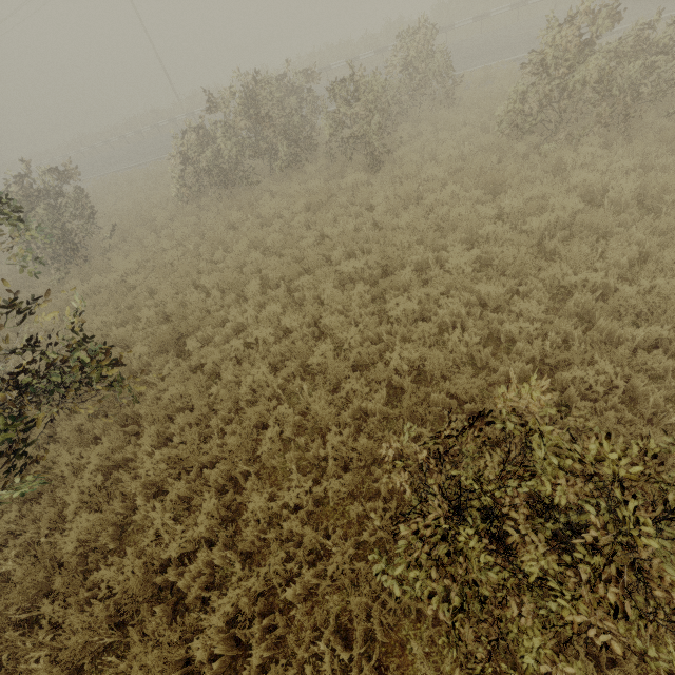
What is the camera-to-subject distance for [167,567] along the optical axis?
16.3 ft

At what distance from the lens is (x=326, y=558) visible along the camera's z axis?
4.46 metres

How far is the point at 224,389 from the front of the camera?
632 centimetres

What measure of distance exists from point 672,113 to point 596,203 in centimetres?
351

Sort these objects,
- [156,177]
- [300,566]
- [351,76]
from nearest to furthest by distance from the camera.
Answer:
[300,566] < [351,76] < [156,177]

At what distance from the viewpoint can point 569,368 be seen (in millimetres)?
4984

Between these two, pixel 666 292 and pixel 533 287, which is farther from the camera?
pixel 533 287

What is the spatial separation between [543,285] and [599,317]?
3.70 feet

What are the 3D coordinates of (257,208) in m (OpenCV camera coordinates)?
(-3.02, -4.91, 12.82)

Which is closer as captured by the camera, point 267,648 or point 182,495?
point 267,648

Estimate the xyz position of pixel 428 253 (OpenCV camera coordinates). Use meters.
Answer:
(2.03, -1.86, 7.50)

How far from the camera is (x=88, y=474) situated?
5.83 meters

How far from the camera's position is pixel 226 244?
11.1m

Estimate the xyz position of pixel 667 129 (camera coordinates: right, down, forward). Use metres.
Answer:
(7.35, -4.65, 7.53)

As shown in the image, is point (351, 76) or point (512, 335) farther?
point (351, 76)

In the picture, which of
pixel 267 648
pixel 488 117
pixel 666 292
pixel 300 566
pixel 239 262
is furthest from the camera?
pixel 488 117

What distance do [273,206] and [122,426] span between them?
8297 mm

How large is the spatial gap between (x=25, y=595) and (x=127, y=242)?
12.4 metres

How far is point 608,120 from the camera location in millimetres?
8438

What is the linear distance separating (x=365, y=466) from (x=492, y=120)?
480 inches

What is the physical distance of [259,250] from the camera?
1024 cm

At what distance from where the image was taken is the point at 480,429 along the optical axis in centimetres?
198
